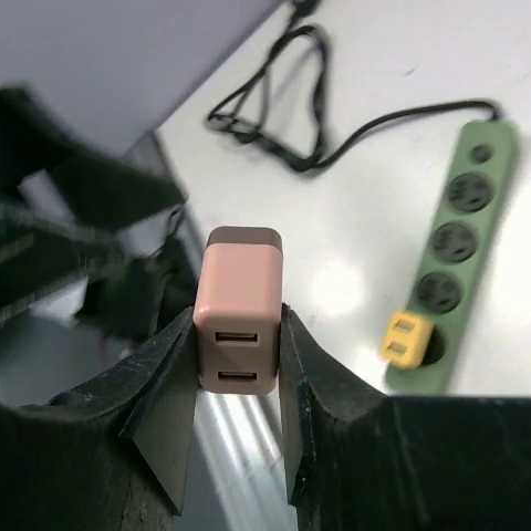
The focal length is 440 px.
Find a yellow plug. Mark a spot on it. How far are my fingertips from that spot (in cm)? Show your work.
Where the fingertips would meet: pixel (238, 317), depth ≈ 14.9 cm
Yellow plug: pixel (404, 337), depth ≈ 32.6 cm
Ahead = object depth − fingertip depth = 32.6 − 14.9 = 17.7 cm
Right of the fingertips ≈ 11.9 cm
Down from the fingertips ≈ 3.8 cm
Straight-line distance = √(ahead² + right² + down²) = √(17.7² + 11.9² + 3.8²) = 21.7 cm
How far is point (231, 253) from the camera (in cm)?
13.9
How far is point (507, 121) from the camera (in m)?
0.363
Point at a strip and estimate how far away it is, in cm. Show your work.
Position in the image: (456, 254)
Opposite edges: (426, 249), (484, 266)
Size in pixels = √((484 − 426)² + (266 − 249)²) = 60 px
Physical size ≈ 4.9 cm
Distance = focal length × physical size ÷ size in pixels = 440 × 4.9 ÷ 60 = 35.9 cm
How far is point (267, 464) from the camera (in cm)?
45.1
